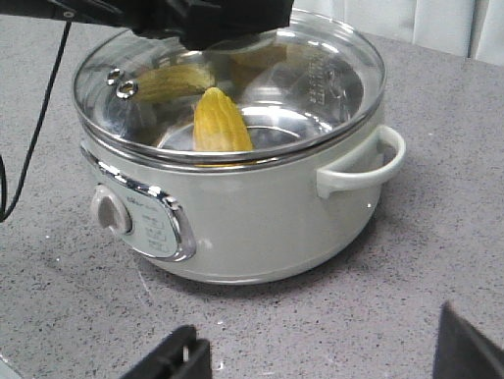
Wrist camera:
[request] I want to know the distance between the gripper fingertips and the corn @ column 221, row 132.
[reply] I estimate 0.314 metres.
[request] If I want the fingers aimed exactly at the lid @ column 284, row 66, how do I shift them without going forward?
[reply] The offset is 0.031 metres left and 0.050 metres up.
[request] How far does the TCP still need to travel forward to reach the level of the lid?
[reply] 0.392 metres from the fingertips.
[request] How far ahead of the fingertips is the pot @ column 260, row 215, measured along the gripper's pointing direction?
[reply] 0.212 metres more.
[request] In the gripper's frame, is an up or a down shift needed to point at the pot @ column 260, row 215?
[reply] To aim directly at the pot @ column 260, row 215, the end effector must shift, in its own frame, down.
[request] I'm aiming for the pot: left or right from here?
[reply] left
